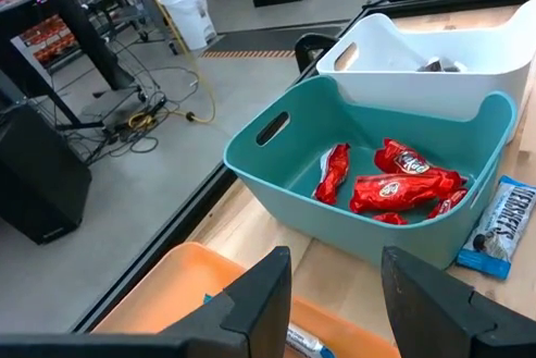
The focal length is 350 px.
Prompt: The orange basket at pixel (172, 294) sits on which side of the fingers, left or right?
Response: My answer: left.

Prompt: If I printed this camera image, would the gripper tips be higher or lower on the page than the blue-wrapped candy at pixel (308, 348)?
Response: The gripper tips are higher in the camera image.

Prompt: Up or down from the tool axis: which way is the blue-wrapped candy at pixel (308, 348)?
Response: Go down.

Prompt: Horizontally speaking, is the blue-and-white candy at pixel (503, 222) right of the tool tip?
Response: yes

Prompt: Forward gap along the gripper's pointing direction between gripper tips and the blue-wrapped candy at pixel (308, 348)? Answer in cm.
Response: 7.2 cm in the pointing direction.

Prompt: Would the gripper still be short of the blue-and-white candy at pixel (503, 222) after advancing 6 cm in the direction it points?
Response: yes

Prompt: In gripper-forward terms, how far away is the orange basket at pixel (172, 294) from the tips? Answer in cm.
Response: I'd say 12.1 cm.

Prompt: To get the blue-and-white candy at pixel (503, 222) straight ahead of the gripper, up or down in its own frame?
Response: Move the gripper down.

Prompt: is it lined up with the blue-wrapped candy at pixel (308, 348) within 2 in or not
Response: no

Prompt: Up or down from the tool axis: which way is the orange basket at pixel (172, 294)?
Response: It's down in the gripper's frame.

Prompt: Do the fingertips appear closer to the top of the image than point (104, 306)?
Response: Yes.

